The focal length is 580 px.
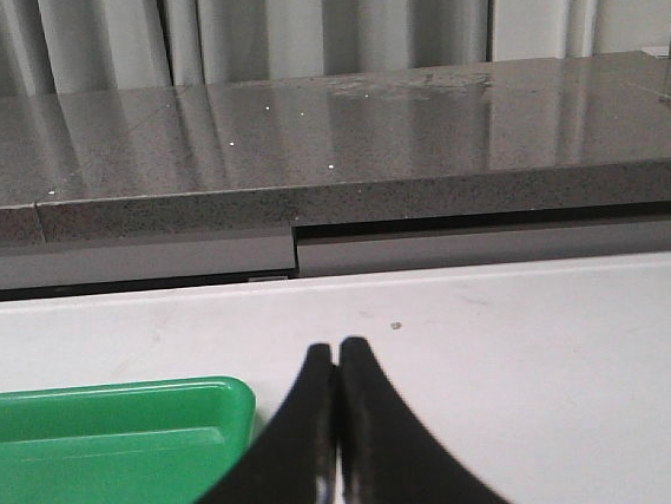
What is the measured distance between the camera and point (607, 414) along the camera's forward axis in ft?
1.247

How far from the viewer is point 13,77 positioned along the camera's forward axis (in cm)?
111.2

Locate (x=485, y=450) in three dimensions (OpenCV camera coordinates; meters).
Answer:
(0.090, 0.119, 0.360)

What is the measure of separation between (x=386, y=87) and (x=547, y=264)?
48.6 centimetres

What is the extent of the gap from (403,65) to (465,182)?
0.661 m

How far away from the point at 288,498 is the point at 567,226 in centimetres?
54.5

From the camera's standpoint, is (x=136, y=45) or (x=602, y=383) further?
(x=136, y=45)

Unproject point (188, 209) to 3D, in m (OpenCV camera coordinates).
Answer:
(-0.134, -0.039, 0.525)

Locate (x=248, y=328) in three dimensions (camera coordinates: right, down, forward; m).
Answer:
(-0.074, 0.065, 0.495)

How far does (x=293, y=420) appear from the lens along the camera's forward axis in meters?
0.085

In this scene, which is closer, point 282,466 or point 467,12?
point 282,466

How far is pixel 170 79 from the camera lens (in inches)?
43.70

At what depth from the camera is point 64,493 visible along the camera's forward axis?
352mm

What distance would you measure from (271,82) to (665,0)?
29.12 inches

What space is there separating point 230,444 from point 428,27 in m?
0.946

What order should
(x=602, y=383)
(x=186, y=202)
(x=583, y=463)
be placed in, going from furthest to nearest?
(x=186, y=202) > (x=602, y=383) > (x=583, y=463)

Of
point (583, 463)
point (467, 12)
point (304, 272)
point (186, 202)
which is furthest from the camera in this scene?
point (467, 12)

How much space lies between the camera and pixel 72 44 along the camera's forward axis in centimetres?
108.1

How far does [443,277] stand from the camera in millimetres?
551

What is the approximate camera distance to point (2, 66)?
1107 millimetres

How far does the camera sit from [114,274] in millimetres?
567

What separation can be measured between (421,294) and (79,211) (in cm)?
31.7

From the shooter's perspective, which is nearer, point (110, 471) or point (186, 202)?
point (110, 471)
